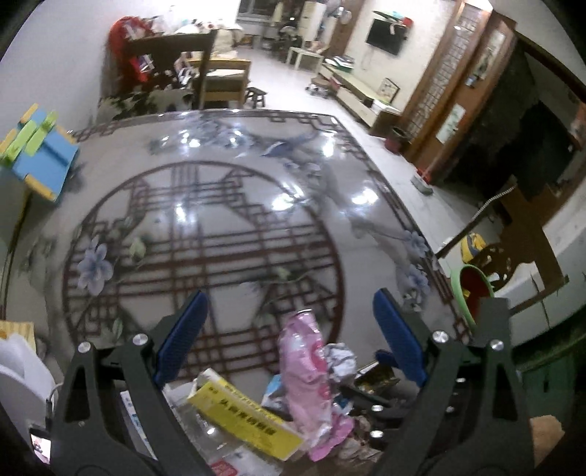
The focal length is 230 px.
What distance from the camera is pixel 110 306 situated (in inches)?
8.25

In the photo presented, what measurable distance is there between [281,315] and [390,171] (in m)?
2.204

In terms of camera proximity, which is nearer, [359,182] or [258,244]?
[258,244]

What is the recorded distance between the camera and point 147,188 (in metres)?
0.333

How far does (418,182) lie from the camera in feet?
6.640

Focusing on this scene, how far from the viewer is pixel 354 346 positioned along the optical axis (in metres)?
0.266

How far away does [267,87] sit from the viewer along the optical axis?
8.727 ft

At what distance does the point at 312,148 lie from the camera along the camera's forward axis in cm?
51.6

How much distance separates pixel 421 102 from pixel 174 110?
8.647 ft

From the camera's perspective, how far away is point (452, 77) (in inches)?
58.51

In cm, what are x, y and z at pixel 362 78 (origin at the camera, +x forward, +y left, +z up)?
(285.6, -113.4, 240.0)

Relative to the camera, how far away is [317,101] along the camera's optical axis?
9.075 feet

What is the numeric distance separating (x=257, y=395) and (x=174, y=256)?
20.9 centimetres

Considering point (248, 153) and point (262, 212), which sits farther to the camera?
point (248, 153)

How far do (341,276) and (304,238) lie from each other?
8.3cm

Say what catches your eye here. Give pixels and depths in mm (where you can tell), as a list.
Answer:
- patterned glass table [227, 219]
- wooden chair [527, 226]
- pink wrapper [306, 373]: 179 mm
- green-rimmed red trash bin [473, 289]: 573 mm
- yellow box [243, 417]: 143 mm
- gold wrapper [377, 381]: 232 mm

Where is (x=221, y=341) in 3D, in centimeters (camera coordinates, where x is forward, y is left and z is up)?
(23.3, 8.3, -13.2)

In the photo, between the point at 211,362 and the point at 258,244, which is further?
the point at 258,244
